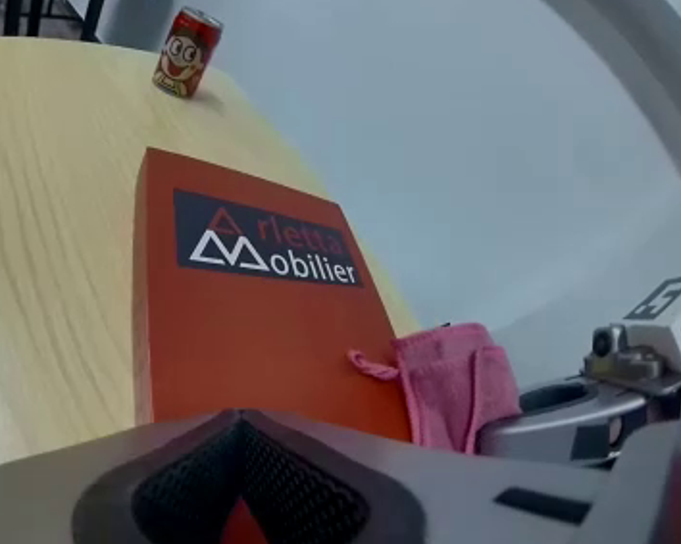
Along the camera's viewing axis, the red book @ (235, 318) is 12.4 cm out.
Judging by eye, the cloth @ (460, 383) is 16.2 cm from the camera.
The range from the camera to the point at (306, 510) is 7.0 cm.
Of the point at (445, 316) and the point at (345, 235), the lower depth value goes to the point at (345, 235).
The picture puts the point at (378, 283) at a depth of 31.2 cm.
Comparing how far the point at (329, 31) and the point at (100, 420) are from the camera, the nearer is the point at (100, 420).
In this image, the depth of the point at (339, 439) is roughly 8.8 cm.
